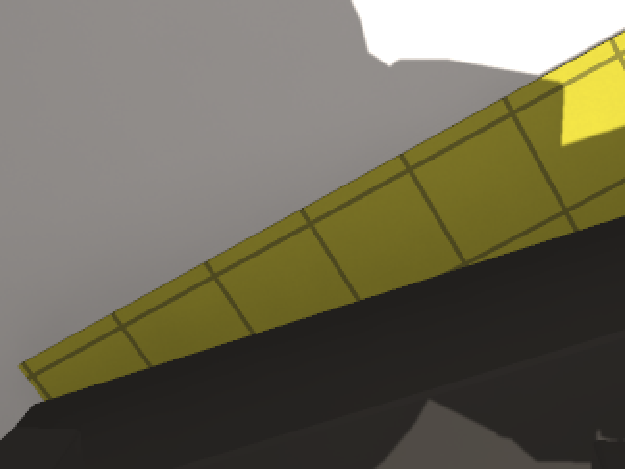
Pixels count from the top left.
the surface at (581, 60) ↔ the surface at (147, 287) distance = 10.0 cm
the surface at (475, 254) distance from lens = 16.7 cm
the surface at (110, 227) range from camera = 17.6 cm
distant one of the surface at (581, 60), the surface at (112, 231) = the surface at (112, 231)
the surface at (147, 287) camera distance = 17.9 cm
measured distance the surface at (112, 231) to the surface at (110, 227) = 0.1 cm
